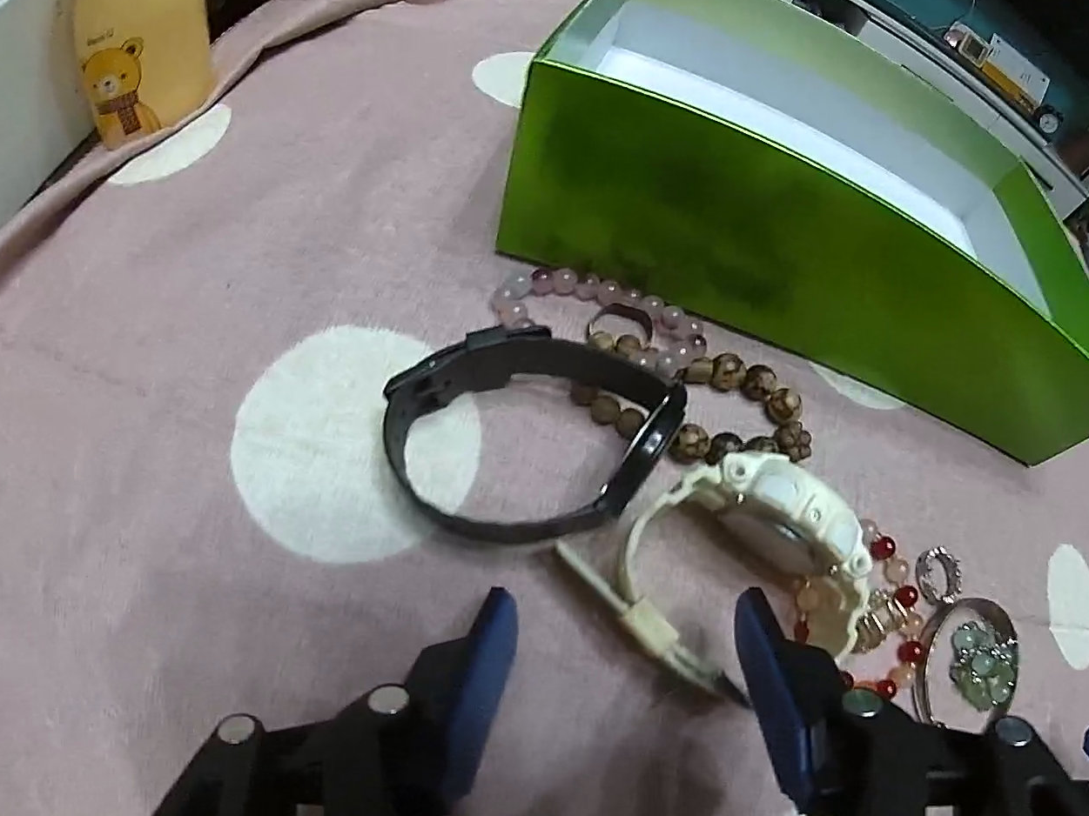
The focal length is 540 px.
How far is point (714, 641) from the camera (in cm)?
14.0
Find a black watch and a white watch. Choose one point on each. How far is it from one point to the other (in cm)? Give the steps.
Black watch: pixel (491, 357), depth ≈ 13.0 cm
White watch: pixel (771, 502), depth ≈ 11.7 cm
Difference in the image plane ≈ 7.5 cm
Depth difference = 13.0 - 11.7 = 1.3 cm
Straight-line distance = √(difference in the image plane² + depth difference²) = √(7.5² + 1.3²) = 7.6 cm
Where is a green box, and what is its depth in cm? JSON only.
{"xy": [713, 149], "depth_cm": 11.8}
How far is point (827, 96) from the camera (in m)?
0.25
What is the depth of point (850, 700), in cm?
7.6
